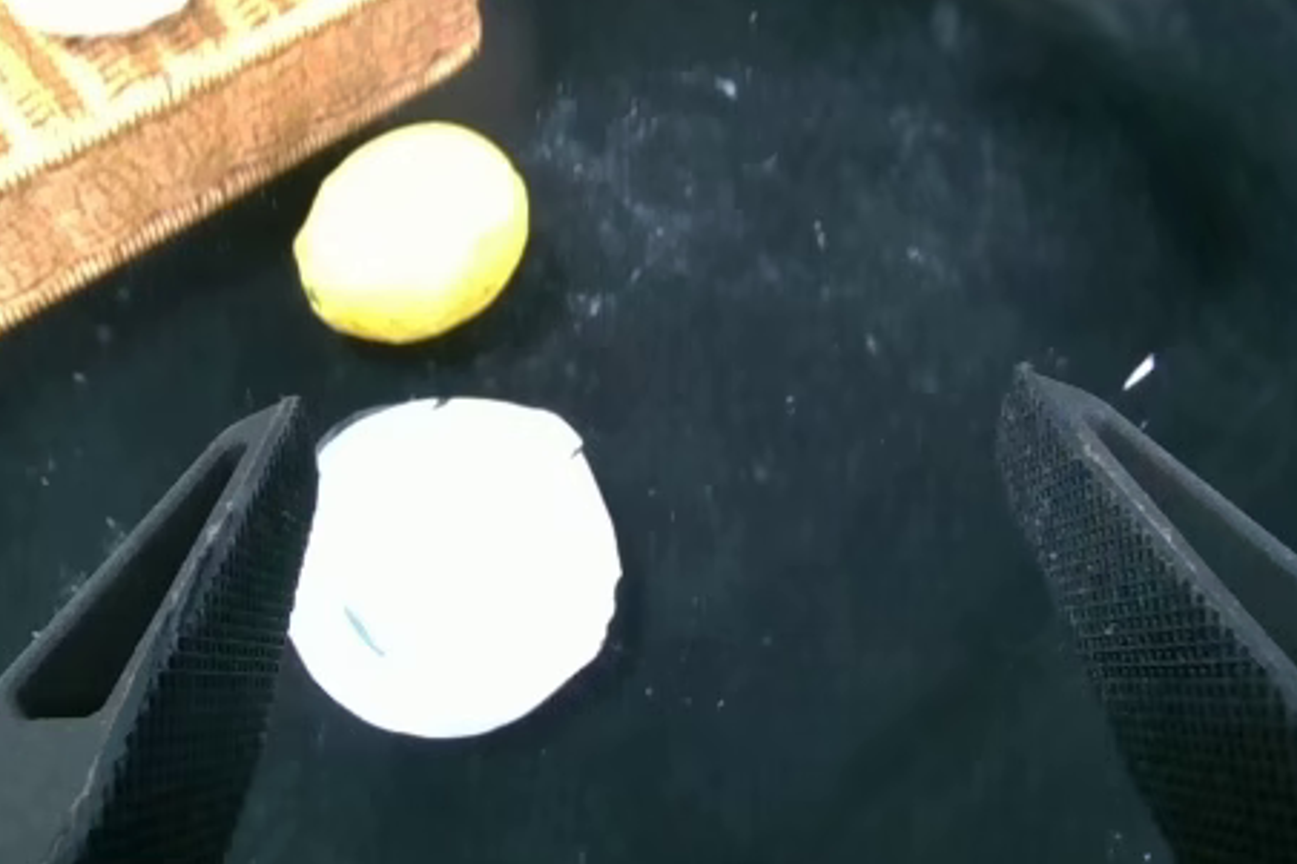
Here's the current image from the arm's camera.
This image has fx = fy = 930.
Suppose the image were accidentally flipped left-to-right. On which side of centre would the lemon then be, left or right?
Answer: right
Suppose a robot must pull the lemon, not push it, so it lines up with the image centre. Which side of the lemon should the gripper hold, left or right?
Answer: right
